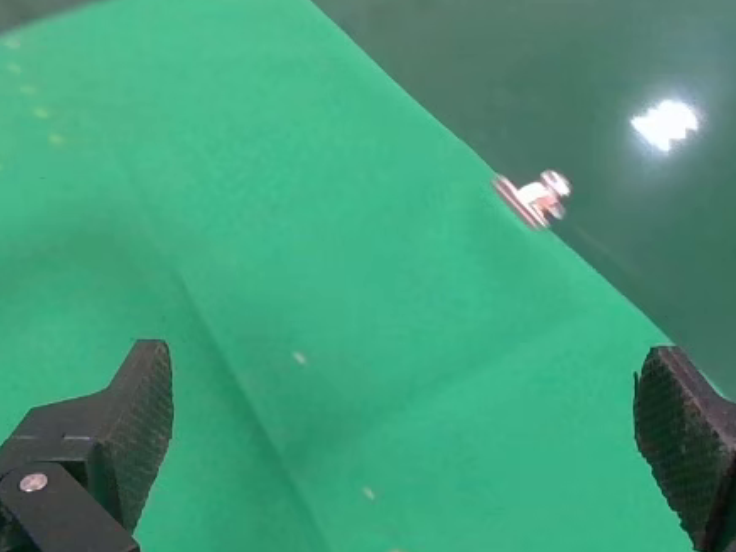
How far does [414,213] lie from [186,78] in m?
0.38

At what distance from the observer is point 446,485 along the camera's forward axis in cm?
54.6

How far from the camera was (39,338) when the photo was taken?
2.267 feet

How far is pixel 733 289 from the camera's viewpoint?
0.61 metres

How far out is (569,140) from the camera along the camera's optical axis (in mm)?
751

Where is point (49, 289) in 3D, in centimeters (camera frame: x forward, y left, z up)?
(72.9, 31.7, -1.4)

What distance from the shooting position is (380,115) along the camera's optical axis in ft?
2.72

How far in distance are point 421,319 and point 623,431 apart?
0.19 m

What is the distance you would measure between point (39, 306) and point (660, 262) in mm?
582

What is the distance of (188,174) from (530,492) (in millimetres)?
499

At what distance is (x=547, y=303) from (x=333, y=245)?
0.21 metres

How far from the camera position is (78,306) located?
710 millimetres

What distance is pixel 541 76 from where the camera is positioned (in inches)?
32.31

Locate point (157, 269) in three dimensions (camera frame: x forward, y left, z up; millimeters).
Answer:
(731, 209, 6)

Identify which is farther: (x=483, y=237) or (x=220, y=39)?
(x=220, y=39)

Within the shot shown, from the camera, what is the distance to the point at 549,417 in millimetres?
566

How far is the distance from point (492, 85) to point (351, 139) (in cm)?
16.7

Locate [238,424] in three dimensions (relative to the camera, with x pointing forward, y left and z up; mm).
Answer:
(609, 108, -125)

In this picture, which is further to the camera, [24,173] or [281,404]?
[24,173]

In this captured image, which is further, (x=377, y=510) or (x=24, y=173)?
(x=24, y=173)

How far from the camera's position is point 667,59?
0.80 meters
